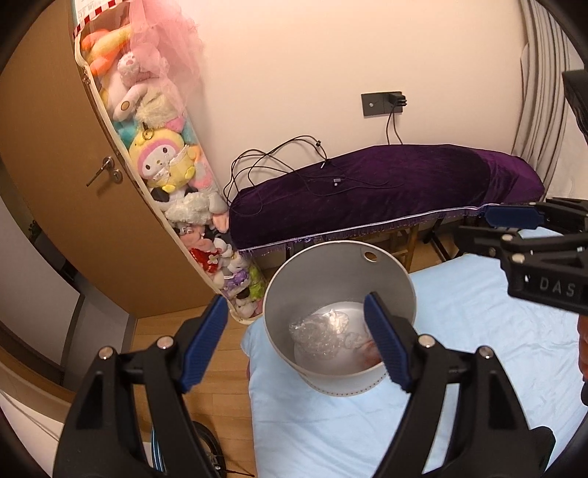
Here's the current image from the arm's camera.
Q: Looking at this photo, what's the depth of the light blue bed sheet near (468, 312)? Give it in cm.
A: 46.0cm from the camera.
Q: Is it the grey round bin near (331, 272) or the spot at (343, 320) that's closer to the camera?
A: The grey round bin near (331, 272) is the nearer one.
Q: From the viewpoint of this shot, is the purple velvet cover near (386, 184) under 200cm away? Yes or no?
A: Yes.
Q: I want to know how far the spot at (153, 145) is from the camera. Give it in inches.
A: 18.6in.
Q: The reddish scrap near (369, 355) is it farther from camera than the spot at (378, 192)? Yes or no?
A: No.
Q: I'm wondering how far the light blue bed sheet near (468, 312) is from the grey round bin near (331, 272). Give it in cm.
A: The distance is about 42.9cm.
